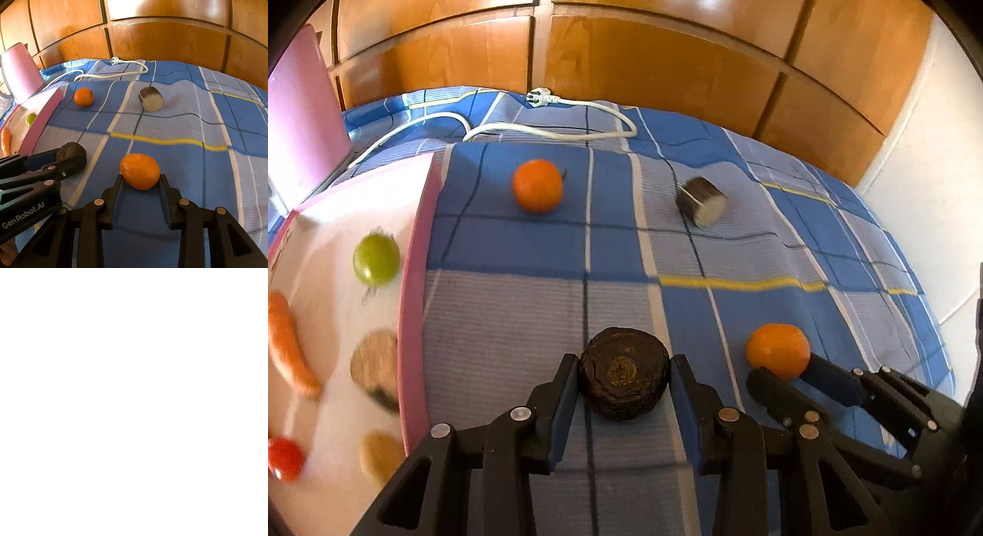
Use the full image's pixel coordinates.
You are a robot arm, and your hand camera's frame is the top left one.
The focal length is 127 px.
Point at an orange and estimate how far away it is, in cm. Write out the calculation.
Pixel: (140, 171)
Endpoints: (119, 166), (159, 176)
Apparent size = sqrt((159 - 119)^2 + (176 - 166)^2) = 41 px
True size: about 3.7 cm
Depth = focal length * true size / apparent size = 127 * 3.7 / 41 = 11.5 cm
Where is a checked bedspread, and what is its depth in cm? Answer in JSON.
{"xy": [185, 128], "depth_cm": 16.0}
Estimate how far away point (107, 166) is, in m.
0.140
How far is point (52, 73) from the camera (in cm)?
40.0
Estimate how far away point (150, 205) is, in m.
0.109
